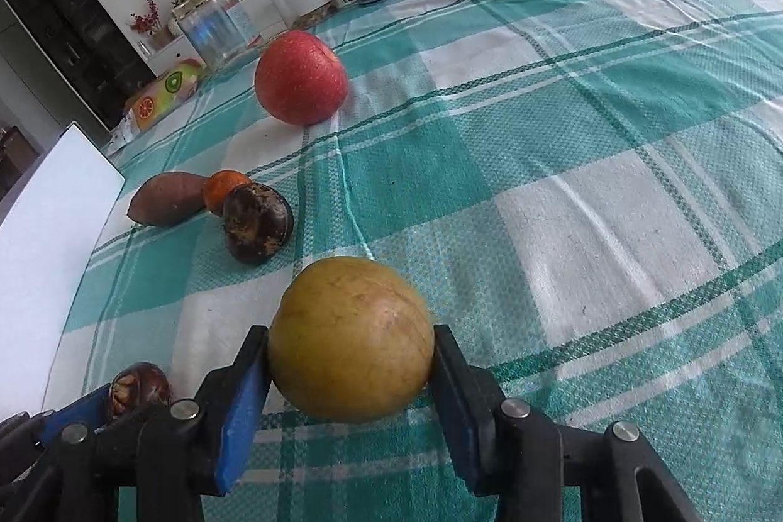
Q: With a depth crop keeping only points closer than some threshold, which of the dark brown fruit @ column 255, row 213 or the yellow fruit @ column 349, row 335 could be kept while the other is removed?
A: The yellow fruit.
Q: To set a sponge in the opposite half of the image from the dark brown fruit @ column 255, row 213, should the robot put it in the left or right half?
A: Right.
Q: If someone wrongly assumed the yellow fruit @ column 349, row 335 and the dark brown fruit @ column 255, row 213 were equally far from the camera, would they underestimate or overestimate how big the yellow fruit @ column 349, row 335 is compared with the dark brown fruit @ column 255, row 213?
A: Overestimate.
